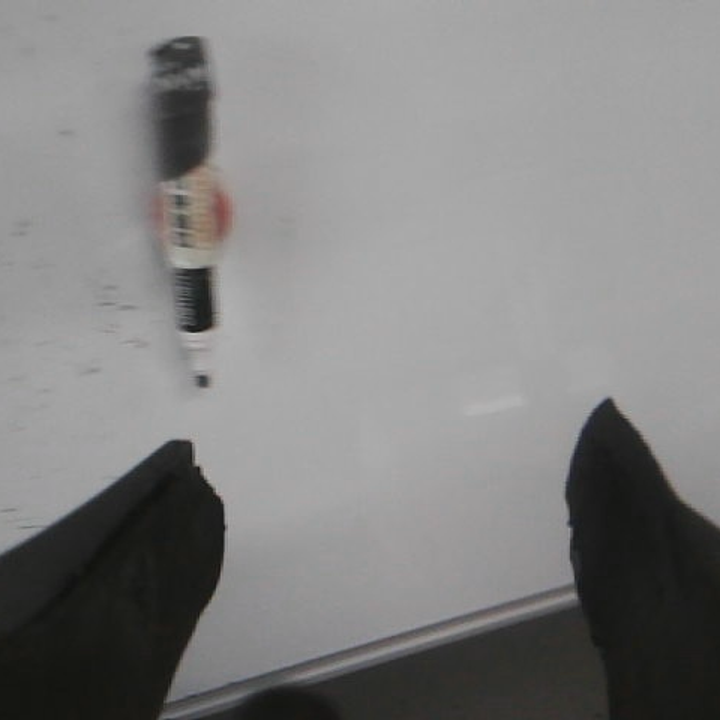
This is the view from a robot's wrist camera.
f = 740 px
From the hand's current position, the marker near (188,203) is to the left.
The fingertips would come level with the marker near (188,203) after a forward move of 17.3 centimetres.
